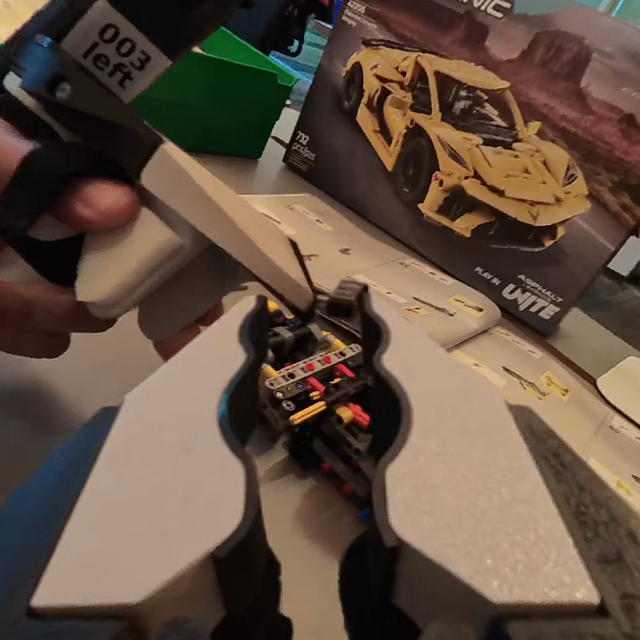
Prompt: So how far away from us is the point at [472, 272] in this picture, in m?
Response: 0.566 m

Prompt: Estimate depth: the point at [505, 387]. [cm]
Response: 40.5 cm

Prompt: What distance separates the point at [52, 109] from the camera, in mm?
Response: 174 mm

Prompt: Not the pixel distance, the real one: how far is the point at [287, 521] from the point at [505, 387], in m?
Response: 0.235 m

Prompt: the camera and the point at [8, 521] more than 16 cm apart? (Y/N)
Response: N

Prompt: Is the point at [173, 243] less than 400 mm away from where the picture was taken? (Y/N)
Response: Y

